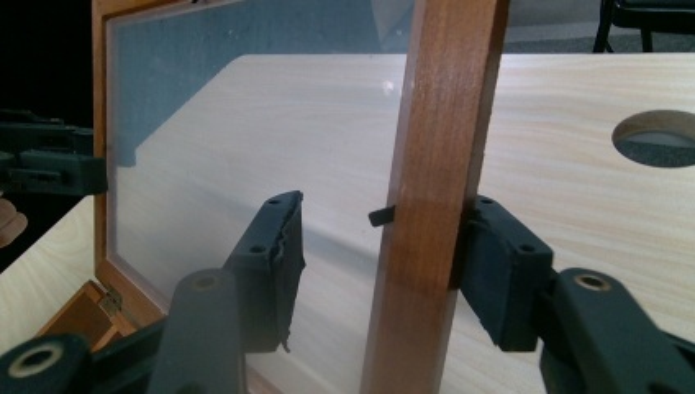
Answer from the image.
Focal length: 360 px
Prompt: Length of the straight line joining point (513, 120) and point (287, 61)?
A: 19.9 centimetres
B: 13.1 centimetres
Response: A

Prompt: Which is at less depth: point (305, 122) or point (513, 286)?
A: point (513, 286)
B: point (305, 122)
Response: A

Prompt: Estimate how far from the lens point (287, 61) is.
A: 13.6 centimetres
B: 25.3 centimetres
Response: A

